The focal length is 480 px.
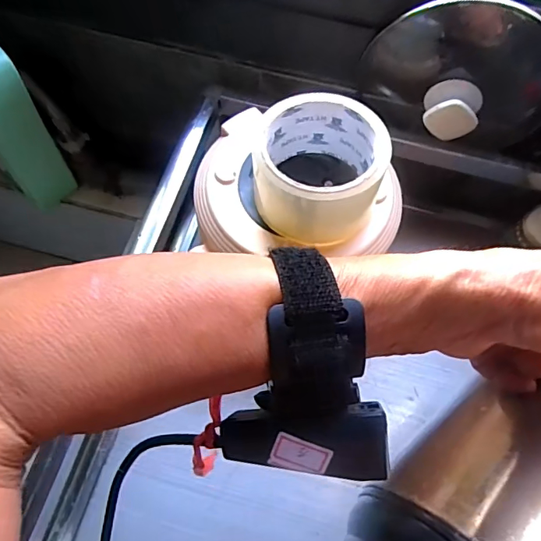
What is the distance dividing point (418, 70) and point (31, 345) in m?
0.40

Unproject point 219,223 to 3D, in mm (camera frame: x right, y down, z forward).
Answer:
(-38, -35, 359)

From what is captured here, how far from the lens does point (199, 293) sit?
0.17 metres

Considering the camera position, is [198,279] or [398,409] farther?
[398,409]

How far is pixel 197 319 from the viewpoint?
0.17 m

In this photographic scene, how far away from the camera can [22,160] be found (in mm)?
492

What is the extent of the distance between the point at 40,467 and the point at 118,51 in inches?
15.53

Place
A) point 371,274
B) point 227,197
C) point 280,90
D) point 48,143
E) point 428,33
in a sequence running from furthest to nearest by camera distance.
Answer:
point 48,143 > point 280,90 > point 428,33 > point 227,197 > point 371,274

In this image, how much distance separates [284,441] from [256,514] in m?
0.23

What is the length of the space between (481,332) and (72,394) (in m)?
0.16

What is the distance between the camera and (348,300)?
0.576 ft

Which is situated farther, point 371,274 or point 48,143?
point 48,143

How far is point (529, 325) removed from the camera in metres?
0.20

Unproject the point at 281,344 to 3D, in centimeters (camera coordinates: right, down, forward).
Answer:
(0.4, 2.6, 17.2)

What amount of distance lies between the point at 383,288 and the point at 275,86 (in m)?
0.34

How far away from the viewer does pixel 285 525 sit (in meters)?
0.39

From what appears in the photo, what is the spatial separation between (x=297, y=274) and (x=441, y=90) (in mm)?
293

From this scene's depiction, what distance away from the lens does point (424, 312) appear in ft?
0.62

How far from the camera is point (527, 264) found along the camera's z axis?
19.8cm

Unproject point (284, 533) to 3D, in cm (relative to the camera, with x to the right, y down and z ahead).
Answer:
(1.1, 21.1, 38.7)

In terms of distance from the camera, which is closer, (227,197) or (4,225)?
(227,197)

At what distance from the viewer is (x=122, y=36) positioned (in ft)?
1.58

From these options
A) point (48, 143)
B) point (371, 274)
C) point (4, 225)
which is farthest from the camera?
point (4, 225)
